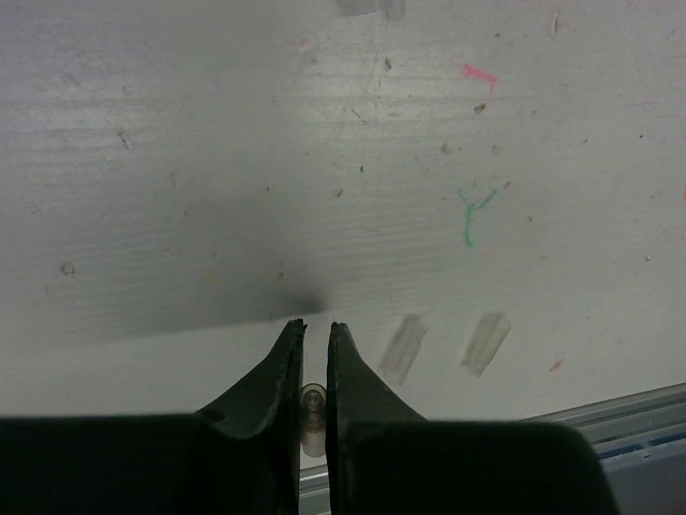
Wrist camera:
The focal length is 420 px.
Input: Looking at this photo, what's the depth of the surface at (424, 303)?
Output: 17.2 centimeters.
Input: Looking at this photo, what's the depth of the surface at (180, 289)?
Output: 14.1 centimeters.
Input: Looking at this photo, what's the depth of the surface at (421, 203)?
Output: 14.3 centimeters.
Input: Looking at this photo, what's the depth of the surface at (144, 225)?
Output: 12.5 centimeters.
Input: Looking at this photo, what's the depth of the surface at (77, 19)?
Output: 9.3 centimeters.
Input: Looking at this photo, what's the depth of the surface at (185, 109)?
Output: 10.9 centimeters.
